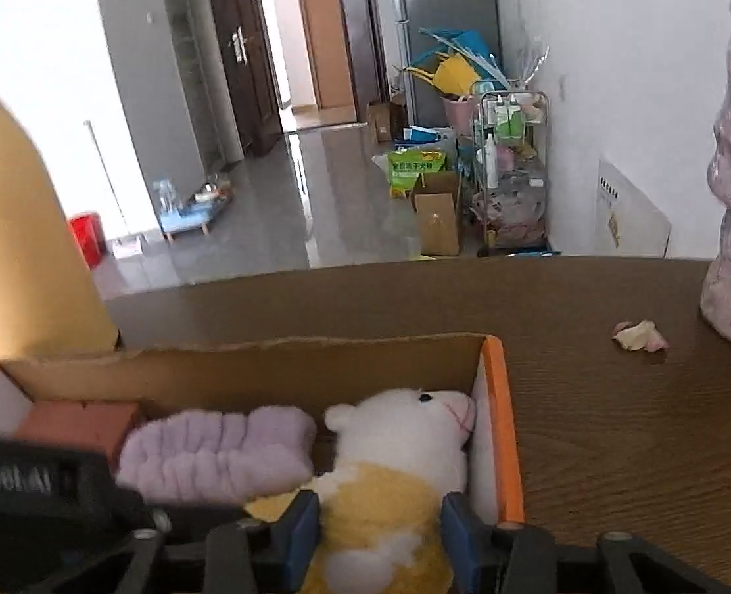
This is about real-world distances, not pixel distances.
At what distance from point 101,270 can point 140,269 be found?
31.0 cm

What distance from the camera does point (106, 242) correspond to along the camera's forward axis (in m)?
2.666

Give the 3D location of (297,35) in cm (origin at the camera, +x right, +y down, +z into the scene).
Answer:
(-64.9, -254.0, 417.8)

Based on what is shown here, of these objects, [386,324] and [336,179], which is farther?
[336,179]

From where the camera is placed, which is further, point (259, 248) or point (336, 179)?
point (336, 179)

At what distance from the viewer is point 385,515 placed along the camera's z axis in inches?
5.06

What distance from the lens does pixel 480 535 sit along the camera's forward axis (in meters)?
0.094

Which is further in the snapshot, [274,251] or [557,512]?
[274,251]

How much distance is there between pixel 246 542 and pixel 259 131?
4237 mm

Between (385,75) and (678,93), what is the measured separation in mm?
3612

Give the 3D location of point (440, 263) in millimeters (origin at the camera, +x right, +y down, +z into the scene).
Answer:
(63, -29, 413)

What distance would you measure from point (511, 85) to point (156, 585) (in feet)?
6.797

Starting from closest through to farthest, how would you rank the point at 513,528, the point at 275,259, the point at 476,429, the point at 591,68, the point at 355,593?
1. the point at 513,528
2. the point at 355,593
3. the point at 476,429
4. the point at 591,68
5. the point at 275,259

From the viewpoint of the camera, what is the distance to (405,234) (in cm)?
227.7

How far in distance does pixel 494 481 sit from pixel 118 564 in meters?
0.122

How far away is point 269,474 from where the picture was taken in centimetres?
19.7

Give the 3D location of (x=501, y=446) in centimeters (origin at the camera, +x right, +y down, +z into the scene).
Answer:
(4.6, 5.0, 15.6)

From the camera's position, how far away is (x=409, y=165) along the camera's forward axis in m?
2.460

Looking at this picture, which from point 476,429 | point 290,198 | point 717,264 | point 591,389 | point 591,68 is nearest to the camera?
point 476,429

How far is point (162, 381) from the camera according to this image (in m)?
0.251

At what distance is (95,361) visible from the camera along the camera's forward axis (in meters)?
0.256

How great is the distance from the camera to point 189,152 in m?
3.054

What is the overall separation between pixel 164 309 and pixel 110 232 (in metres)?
2.629
